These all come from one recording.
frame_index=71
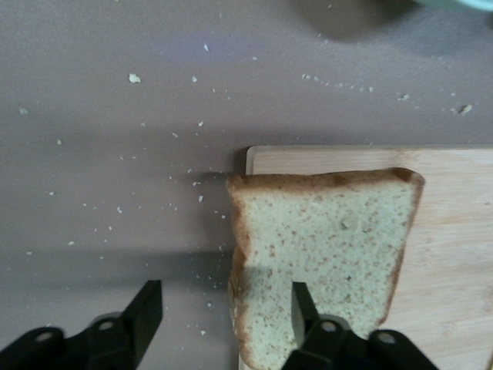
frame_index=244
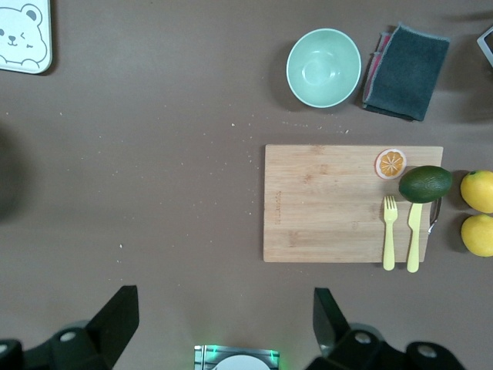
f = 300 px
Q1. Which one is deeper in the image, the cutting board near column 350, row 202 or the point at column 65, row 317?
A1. The point at column 65, row 317

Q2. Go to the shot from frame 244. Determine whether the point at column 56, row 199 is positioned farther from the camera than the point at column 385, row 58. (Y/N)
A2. Y

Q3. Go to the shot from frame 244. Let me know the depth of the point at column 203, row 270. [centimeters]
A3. 62.5 cm

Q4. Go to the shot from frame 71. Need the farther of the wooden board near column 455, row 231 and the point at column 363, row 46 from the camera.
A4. The wooden board near column 455, row 231

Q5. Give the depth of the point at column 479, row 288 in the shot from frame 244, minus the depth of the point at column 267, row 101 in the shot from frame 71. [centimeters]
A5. 45.7 cm

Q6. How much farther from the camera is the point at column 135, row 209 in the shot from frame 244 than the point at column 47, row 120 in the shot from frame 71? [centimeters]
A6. 44.4 cm

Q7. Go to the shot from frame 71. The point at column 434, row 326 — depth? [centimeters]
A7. 24.7 cm

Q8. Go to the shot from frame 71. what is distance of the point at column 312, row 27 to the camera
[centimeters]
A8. 16.3 cm

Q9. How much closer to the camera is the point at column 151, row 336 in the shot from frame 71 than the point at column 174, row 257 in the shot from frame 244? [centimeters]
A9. 48.1 cm

